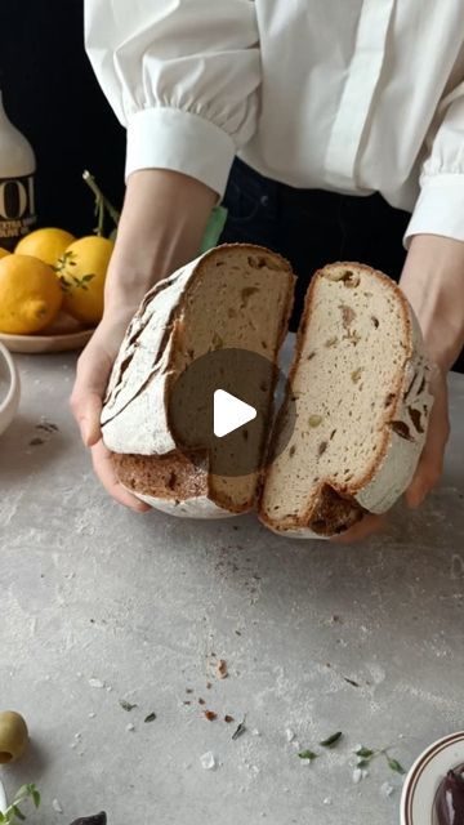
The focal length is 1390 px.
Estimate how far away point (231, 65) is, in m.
1.116
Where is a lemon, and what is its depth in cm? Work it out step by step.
Position in the image: (85, 277)
Edges: (81, 321), (90, 235)
Apparent span = sqrt((90 - 81)**2 + (321 - 235)**2) = 86 px
Actual span ~ 7.8 cm
Distance = focal length * actual span / apparent span = 1390 * 7.8 / 86 = 126.1 cm
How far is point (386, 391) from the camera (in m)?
0.964
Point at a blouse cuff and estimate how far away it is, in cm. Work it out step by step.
Position in the image: (179, 146)
Edges: (128, 129), (232, 161)
Apparent span = sqrt((232 - 128)**2 + (161 - 129)**2) = 109 px
Actual span ~ 8.9 cm
Distance = focal length * actual span / apparent span = 1390 * 8.9 / 109 = 113.5 cm
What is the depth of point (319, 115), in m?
1.138
